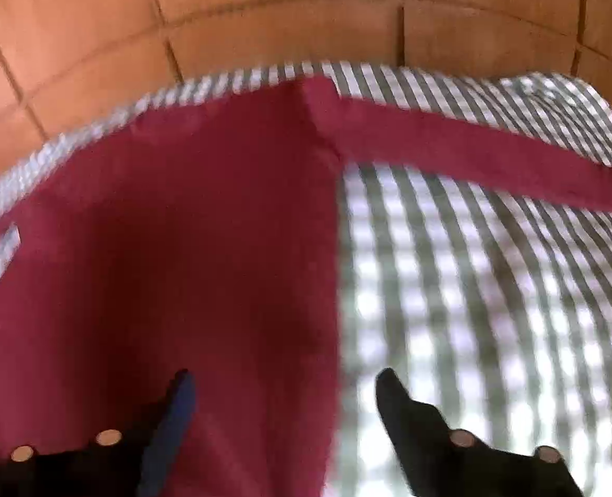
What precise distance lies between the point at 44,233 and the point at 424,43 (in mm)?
647

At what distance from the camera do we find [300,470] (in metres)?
0.128

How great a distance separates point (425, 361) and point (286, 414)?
7.9 cm

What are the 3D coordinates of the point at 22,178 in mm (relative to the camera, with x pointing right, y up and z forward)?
(-544, 163, 438)

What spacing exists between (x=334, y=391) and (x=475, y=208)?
0.182 m

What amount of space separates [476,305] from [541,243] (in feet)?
0.292

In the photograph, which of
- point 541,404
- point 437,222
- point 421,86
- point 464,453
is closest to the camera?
point 464,453

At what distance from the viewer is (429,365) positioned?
0.512 feet

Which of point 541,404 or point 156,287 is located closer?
point 541,404

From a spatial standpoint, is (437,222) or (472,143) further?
(472,143)

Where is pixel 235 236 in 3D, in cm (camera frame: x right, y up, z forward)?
(-4.8, 0.9, 21.8)

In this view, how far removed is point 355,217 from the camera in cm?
23.1

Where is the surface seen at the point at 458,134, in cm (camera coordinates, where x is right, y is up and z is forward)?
(15.7, 12.0, 29.0)

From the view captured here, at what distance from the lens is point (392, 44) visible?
1.564ft

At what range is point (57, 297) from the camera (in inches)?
8.72

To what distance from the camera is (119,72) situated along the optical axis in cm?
49.0

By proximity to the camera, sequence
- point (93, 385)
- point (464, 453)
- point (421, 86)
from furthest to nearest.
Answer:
point (421, 86) > point (93, 385) > point (464, 453)

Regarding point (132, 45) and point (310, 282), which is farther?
point (132, 45)

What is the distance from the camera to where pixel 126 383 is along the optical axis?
16.6 centimetres

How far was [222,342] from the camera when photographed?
0.582ft

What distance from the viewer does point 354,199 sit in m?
0.243

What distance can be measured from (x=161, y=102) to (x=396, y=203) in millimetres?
425

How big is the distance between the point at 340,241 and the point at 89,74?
637 mm
